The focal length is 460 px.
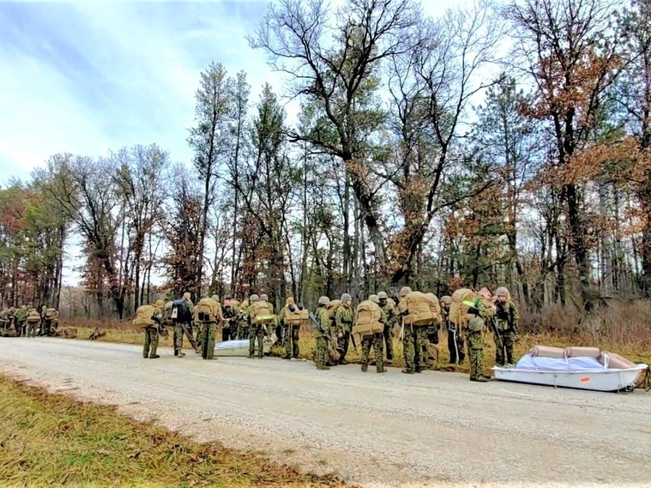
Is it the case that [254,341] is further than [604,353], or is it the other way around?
[254,341]

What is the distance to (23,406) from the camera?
23.0 ft

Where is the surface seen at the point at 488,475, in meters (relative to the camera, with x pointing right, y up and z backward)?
(1.45, -2.06, -4.01)

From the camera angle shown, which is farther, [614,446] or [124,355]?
[124,355]

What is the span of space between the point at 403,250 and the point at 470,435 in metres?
16.1

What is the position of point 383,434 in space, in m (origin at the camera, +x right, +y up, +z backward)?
(0.69, -2.23, -5.36)

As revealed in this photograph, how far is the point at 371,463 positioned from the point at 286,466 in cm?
82

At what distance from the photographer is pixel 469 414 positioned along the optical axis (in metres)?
6.20

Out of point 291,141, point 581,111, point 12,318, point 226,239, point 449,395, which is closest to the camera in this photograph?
point 449,395

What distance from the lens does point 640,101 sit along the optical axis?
55.4 ft

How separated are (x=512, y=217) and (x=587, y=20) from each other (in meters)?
9.18

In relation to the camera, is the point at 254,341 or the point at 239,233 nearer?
the point at 254,341

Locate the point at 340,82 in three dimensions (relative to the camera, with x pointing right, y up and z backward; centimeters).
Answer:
(81, 860, -2456)

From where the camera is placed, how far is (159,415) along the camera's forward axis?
6.66 m

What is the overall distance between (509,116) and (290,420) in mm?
24682

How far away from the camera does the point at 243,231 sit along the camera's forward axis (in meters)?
33.7

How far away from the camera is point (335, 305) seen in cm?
1252

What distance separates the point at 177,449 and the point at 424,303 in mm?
7358

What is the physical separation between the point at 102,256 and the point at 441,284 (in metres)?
30.6

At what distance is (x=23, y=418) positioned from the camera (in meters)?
6.37

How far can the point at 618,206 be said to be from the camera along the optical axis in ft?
69.4

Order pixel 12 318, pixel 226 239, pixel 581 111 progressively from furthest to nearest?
pixel 226 239, pixel 12 318, pixel 581 111

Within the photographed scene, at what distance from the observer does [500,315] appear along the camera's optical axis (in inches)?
434
